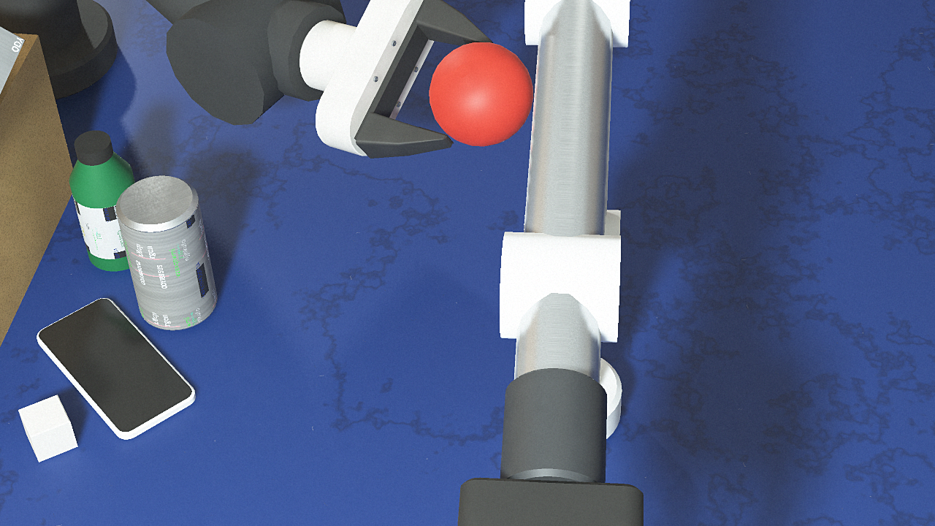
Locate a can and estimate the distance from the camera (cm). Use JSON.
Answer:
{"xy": [167, 252], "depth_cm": 135.1}

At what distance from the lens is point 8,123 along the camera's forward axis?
138.9 centimetres

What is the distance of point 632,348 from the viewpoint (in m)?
1.388

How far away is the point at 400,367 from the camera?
4.531 ft

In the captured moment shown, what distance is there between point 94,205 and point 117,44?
0.336 metres

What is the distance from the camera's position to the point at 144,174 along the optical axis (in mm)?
1561

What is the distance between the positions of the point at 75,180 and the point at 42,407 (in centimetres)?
20.4

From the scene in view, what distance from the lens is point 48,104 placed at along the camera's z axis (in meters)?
1.471

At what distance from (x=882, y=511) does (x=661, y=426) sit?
0.590ft

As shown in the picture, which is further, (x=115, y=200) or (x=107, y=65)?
(x=107, y=65)

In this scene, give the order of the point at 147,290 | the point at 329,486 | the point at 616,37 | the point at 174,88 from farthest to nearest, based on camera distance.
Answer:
the point at 174,88 > the point at 147,290 > the point at 329,486 > the point at 616,37

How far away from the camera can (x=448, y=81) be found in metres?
1.317

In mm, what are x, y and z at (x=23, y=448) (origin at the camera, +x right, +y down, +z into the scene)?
(-350, 147, 1332)

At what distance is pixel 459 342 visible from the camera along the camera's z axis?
1399 mm

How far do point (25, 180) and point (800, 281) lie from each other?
0.664 m

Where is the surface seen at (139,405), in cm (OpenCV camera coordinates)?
(-26.2, 11.4, 135.0)

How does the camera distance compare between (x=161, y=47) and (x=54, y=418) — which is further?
(x=161, y=47)

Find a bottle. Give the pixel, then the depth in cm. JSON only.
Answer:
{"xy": [100, 198], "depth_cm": 141.1}

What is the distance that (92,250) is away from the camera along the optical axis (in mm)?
1461
